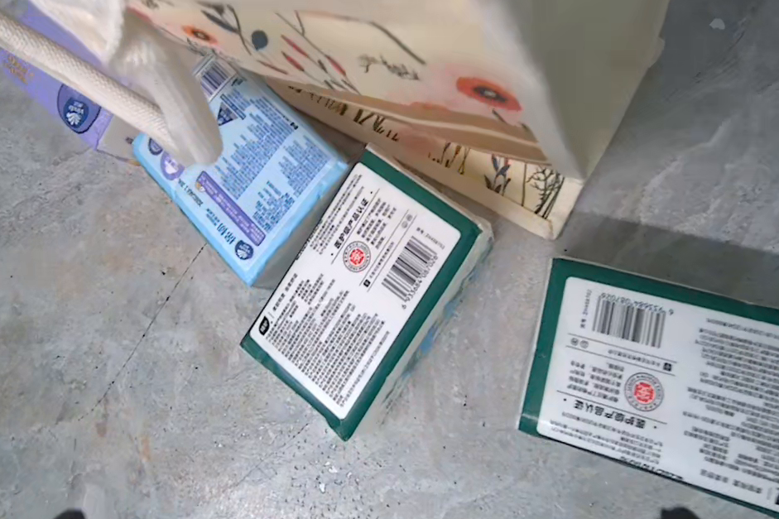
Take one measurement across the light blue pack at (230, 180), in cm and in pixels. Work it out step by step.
Real span ~ 9.7 cm
Edge pixels: (191, 223), (294, 112)
Apparent span = sqrt((294 - 191)**2 + (223 - 112)**2) = 151 px
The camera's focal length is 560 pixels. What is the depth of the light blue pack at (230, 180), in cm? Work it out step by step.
Distance from the camera = focal length * real span / apparent span = 560 * 9.7 / 151 = 36.0 cm
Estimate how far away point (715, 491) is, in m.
0.267
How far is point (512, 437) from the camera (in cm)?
34.8
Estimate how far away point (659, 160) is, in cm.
35.2
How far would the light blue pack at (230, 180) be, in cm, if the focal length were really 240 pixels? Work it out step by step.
Distance from the camera = focal length * real span / apparent span = 240 * 9.7 / 151 = 15.4 cm
